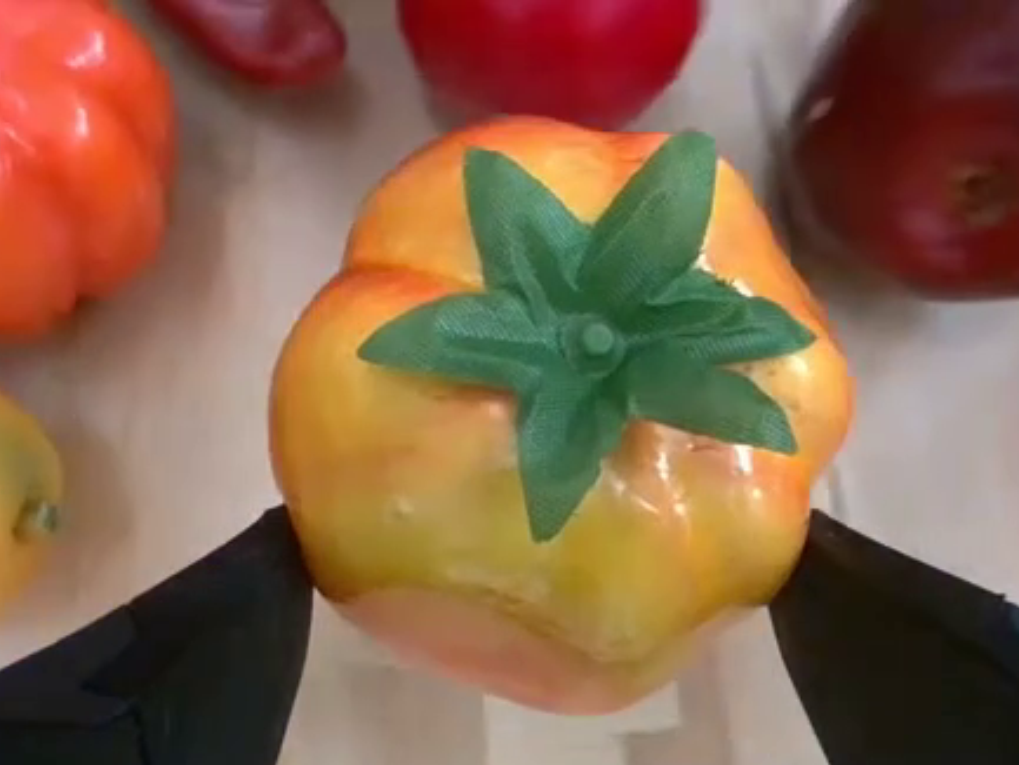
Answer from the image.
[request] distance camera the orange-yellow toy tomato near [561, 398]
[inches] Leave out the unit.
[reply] 3.2
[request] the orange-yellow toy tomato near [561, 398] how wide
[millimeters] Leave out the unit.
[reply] 63
